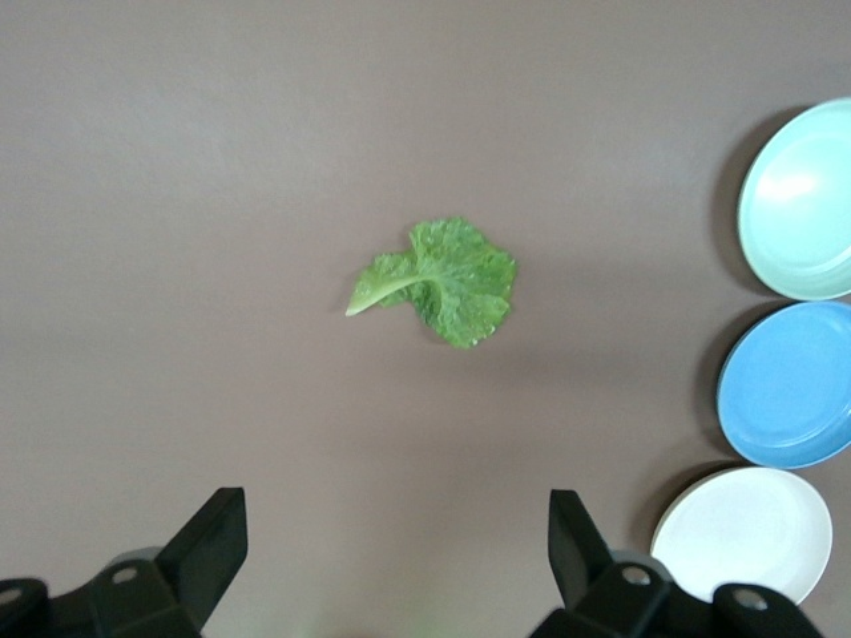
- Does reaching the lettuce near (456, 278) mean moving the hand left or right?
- Right.
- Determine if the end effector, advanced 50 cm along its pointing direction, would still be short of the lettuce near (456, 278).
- No.
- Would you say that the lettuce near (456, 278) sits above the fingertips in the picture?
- Yes.
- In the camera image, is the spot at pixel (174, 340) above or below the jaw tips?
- Above.
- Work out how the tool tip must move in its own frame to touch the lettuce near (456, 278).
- Right: 3.6 cm, up: 7.7 cm, forward: 35.6 cm.
